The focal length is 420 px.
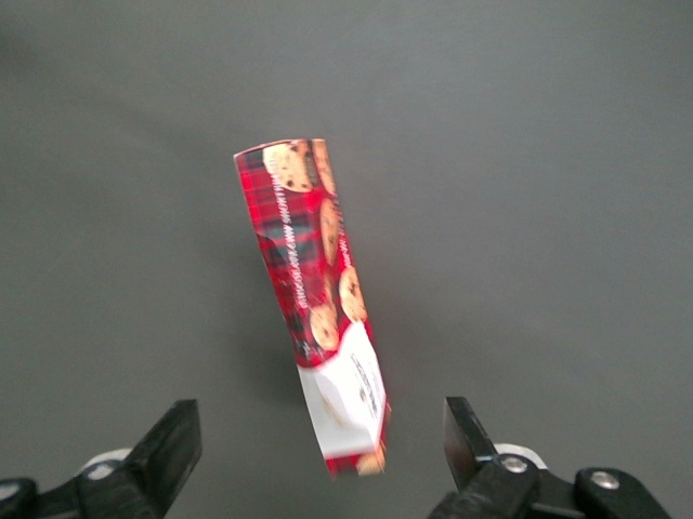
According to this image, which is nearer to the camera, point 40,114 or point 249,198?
point 249,198

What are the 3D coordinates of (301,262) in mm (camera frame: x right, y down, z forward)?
(-31, -2, 272)

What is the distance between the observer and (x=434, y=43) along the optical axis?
32.2 cm

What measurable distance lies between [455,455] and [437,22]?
0.310m

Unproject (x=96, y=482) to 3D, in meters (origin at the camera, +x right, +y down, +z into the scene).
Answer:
(-0.060, 0.052, 0.099)

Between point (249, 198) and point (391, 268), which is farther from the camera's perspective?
point (391, 268)

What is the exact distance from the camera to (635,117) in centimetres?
32.4

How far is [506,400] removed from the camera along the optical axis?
386 mm

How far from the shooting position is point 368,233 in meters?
0.361

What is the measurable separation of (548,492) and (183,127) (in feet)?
1.169

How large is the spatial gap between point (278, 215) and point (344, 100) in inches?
5.11

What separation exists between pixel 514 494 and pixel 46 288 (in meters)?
0.442

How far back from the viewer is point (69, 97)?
0.352 m

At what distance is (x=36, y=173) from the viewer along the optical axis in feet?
1.212

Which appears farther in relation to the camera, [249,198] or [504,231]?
[504,231]

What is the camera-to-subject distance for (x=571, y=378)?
1.235 ft

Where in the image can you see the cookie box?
(314,291)

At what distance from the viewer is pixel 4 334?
0.407 metres
